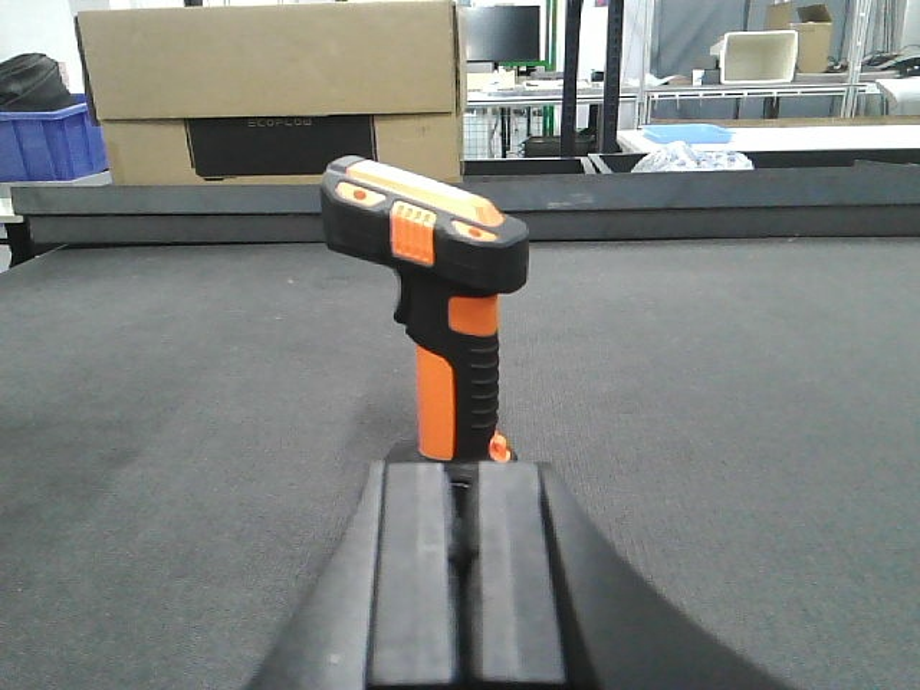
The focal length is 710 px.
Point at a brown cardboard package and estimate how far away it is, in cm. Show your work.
Pixel: (209, 94)
Edge pixels: (90, 95), (460, 90)
Span in the image = sqrt((460 - 90)**2 + (95 - 90)**2) = 370 px
Physical span ~ 47.7 cm
Depth = focal length * physical span / span in the image = 710 * 47.7 / 370 = 91.5 cm
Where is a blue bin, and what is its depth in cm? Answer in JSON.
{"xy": [55, 144], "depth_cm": 165.3}
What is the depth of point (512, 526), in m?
0.098
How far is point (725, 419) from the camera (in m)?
0.477
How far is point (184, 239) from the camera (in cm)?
97.9
